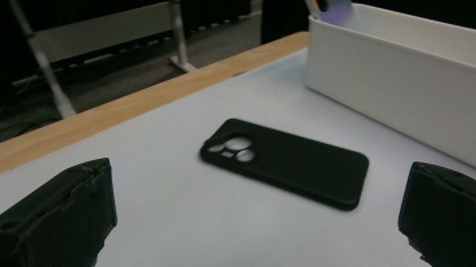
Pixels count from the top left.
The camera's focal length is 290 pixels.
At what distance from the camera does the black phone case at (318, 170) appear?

0.281 m.

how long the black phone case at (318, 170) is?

0.159 m.

